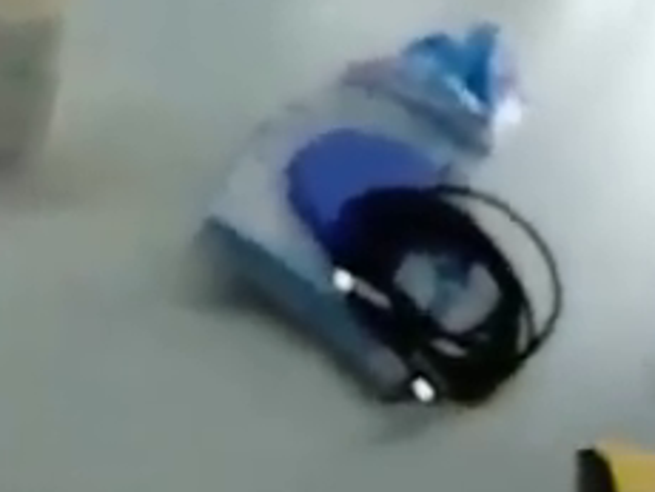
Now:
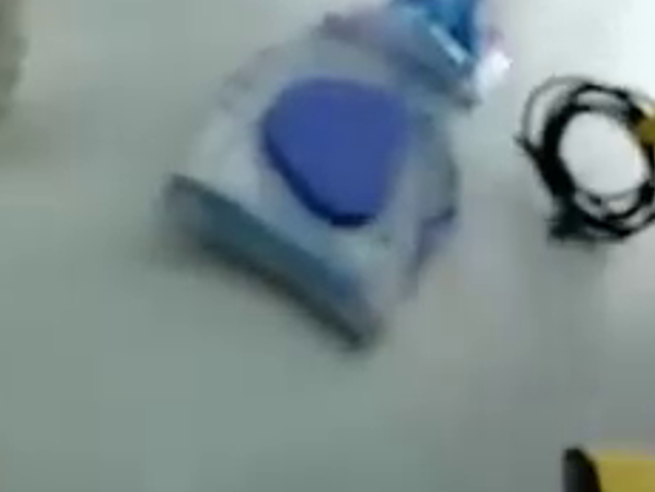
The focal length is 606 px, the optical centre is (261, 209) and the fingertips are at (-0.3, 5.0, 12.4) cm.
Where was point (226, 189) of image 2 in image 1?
[254, 235]
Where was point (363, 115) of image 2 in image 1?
[384, 164]
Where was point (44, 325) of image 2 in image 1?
[73, 363]
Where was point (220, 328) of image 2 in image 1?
[246, 371]
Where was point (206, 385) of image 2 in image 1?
[232, 426]
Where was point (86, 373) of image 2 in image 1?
[114, 412]
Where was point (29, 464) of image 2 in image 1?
out of view
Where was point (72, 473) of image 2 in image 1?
out of view
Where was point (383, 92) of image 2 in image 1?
[403, 142]
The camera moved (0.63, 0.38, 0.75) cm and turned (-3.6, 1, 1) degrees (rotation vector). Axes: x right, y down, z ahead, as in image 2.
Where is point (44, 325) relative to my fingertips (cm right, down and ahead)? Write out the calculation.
In image 1: (73, 363)
Lens distortion: too large to triangulate
Depth ≈ 19.9 cm
Right of the camera ≈ -7.6 cm
Down from the camera ≈ 4.0 cm
From the fingertips = (right, down, depth) - fingertips = (-7.6, 4.0, 19.9) - (-0.3, 5.0, 12.4) = (-7.3, -1.0, 7.5) cm
Between the fingers? no
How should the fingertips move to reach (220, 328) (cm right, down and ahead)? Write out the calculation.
In image 1: (246, 371)
Lens distortion: small
With the camera's turn undone = (246, 371) rotated by (3.6, -1, -1) degrees = (238, 331)
Disparity in x = 238 - 220 = 18 px
Pixels from centre = 238 - 261 = -23 px
Depth = (focal length · move right - pixels from centre · move ahead) / disparity = (606 · 0.63 - (-23) · 0.75) / 18 = (381.78 - (-17.25)) / 18 = 399.03 / 18 = 22.2 cm
Right of the camera = (x - centre x) · depth / focal length = (220 - 261) · 22.2 / 606 = -1.5 cm
Down from the camera = (y - centre y) · depth / focal length = (328 - 209) · 22.2 / 606 = 4.4 cm
From the fingertips = (right, down, depth) - fingertips = (-1.5, 4.4, 22.2) - (-0.3, 5.0, 12.4) = (-1.2, -0.6, 9.8) cm
Between the fingers? no
